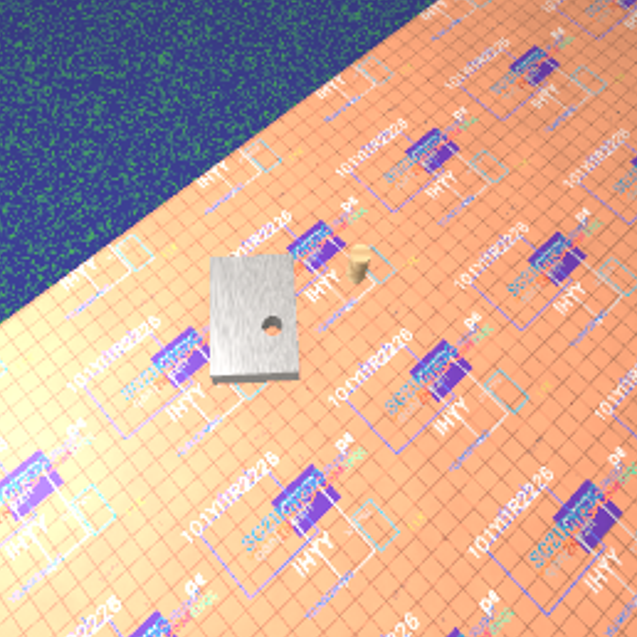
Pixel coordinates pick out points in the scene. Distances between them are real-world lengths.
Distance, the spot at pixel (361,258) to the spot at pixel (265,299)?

103 mm

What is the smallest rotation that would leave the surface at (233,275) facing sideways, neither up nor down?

90 degrees

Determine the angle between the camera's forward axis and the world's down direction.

19 degrees

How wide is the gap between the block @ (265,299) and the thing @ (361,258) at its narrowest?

56 mm

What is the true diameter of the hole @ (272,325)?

20 mm

